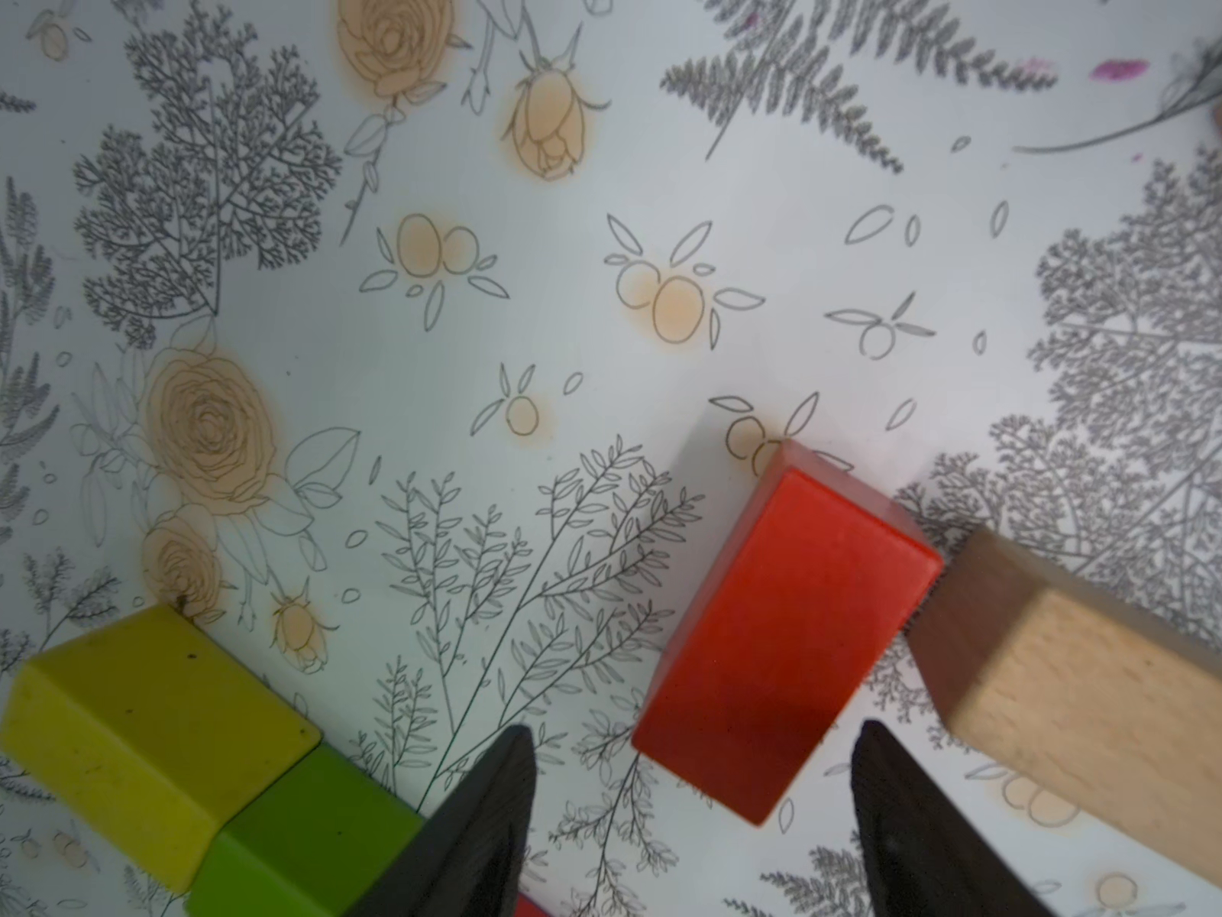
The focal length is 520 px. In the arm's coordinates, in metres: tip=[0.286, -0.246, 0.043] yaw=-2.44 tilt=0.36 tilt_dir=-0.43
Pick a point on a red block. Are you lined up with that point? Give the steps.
Red block: pixel (823, 575)
Going straight down, the gripper lands at: (687, 740)
Offset right in the picture ≈ 0.024 m
Offset up in the picture ≈ 0.032 m
Picture right, in the arm's axes = (cos(yaw), sin(yaw)) = (cos(-2.44), sin(-2.44)) = (-0.764, -0.645)
Picture up, in the arm's axes = (-sin(yaw), cos(yaw)) = (0.645, -0.764)
Move = offset right × picture right + offset up × picture up = 0.024 × (-0.764, -0.645) + 0.032 × (0.645, -0.764) = (0.002, -0.040) m
Target = tip + move = (0.286, -0.246) + (0.002, -0.040) = (0.288, -0.286) m
Distance to move = √(0.002² + (-0.040)²) = 0.040 m
Lined up (within 0.02 m)? 0.040 ≥ 0.02, so no
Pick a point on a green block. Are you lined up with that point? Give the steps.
Green block: pixel (299, 854)
Going straight down, the gripper lands at: (687, 740)
Offset right in the picture ≈ -0.096 m
Offset up in the picture ≈ -0.043 m
Picture right, in the arm's axes = (cos(yaw), sin(yaw)) = (cos(-2.44), sin(-2.44)) = (-0.764, -0.645)
Picture up, in the arm's axes = (-sin(yaw), cos(yaw)) = (0.645, -0.764)
Move = offset right × picture right + offset up × picture up = -0.096 × (-0.764, -0.645) + (-0.043) × (0.645, -0.764) = (0.046, 0.095) m
Target = tip + move = (0.286, -0.246) + (0.046, 0.095) = (0.332, -0.151) m
Distance to move = √(0.046² + 0.095²) = 0.106 m
Lined up (within 0.02 m)? 0.106 ≥ 0.02, so no
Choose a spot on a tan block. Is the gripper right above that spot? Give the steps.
Tan block: pixel (1062, 679)
Going straight down, the gripper lands at: (687, 740)
Offset right in the picture ≈ 0.060 m
Offset up in the picture ≈ 0.019 m
Picture right, in the arm's axes = (cos(yaw), sin(yaw)) = (cos(-2.44), sin(-2.44)) = (-0.764, -0.645)
Picture up, in the arm's axes = (-sin(yaw), cos(yaw)) = (0.645, -0.764)
Move = offset right × picture right + offset up × picture up = 0.060 × (-0.764, -0.645) + 0.019 × (0.645, -0.764) = (-0.034, -0.053) m
Target = tip + move = (0.286, -0.246) + (-0.034, -0.053) = (0.252, -0.299) m
Distance to move = √((-0.034)² + (-0.053)²) = 0.063 m
Lined up (within 0.02 m)? 0.063 ≥ 0.02, so no
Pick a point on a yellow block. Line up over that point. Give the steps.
Yellow block: pixel (140, 724)
Going straight down, the gripper lands at: (687, 740)
Offset right in the picture ≈ -0.134 m
Offset up in the picture ≈ -0.013 m, ignoring height (the point only appears above the landing spot because of the viewpoint)
Picture right, in the arm's axes = (cos(yaw), sin(yaw)) = (cos(-2.44), sin(-2.44)) = (-0.764, -0.645)
Picture up, in the arm's axes = (-sin(yaw), cos(yaw)) = (0.645, -0.764)
Move = offset right × picture right + offset up × picture up = -0.134 × (-0.764, -0.645) + (-0.013) × (0.645, -0.764) = (0.094, 0.096) m
Target = tip + move = (0.286, -0.246) + (0.094, 0.096) = (0.380, -0.150) m
Distance to move = √(0.094² + 0.096²) = 0.134 m
Already lined up (within 0.02 m)? 0.134 ≥ 0.02, so no
